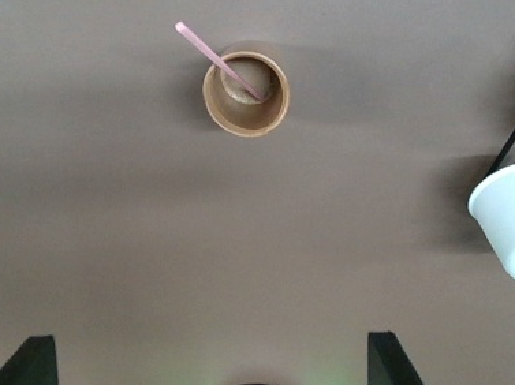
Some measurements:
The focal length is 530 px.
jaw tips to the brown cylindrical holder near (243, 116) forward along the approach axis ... 42.6 cm.
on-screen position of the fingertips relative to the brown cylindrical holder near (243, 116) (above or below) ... Below.
